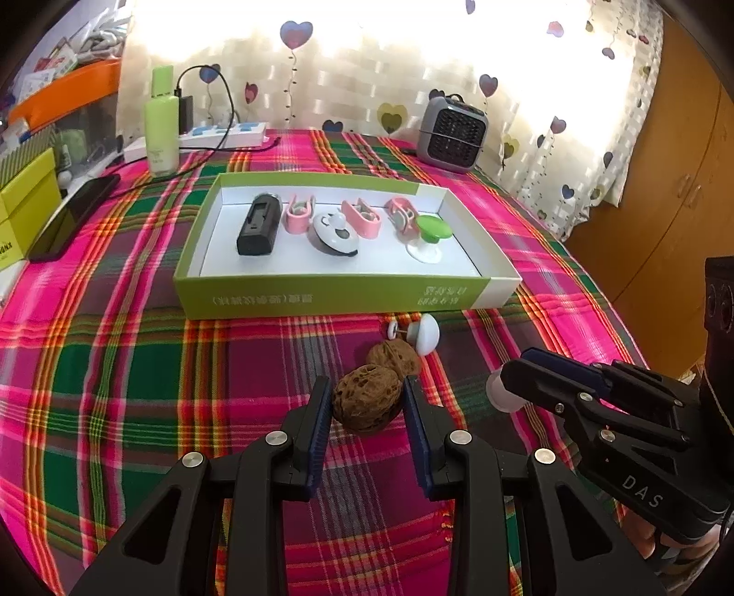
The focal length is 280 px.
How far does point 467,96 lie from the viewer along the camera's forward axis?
50.6cm

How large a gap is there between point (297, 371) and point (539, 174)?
0.974 m

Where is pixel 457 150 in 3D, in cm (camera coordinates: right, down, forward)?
(15.7, -28.1, 41.6)

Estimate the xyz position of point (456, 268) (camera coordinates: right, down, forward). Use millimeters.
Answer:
(80, -39, 244)

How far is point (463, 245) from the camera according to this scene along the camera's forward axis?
0.269 metres

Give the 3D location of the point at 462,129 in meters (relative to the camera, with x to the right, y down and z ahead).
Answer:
(0.162, -0.309, 0.388)

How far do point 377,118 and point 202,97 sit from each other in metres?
0.386

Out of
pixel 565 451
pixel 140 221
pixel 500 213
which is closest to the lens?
pixel 565 451

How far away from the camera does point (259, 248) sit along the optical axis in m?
0.195

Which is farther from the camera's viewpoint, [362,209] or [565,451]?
[362,209]

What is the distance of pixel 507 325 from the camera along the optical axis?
0.700 ft

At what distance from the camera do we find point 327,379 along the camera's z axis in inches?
4.39

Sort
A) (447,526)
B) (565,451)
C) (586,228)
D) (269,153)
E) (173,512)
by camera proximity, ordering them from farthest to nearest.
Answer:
(586,228)
(269,153)
(565,451)
(447,526)
(173,512)

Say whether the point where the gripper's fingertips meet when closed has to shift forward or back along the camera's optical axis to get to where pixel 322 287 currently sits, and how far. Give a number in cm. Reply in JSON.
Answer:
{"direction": "forward", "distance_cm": 2.7}

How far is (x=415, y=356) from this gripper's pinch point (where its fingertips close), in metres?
0.034

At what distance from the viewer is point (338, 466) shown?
12.2cm

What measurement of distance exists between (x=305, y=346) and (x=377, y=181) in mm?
184

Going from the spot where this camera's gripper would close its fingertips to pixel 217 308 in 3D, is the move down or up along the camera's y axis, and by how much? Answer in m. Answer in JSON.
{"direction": "up", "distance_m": 0.037}

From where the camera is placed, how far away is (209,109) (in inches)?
15.91

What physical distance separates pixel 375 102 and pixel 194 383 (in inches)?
24.19

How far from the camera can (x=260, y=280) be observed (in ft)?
0.466

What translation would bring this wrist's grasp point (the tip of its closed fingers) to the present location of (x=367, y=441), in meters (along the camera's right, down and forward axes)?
(0.000, 0.031, 0.003)

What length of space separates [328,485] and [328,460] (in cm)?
1.3

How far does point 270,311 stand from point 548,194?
0.977 meters

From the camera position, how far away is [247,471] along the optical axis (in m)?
0.062

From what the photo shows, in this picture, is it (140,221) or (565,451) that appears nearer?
(565,451)

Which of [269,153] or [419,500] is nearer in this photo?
[419,500]
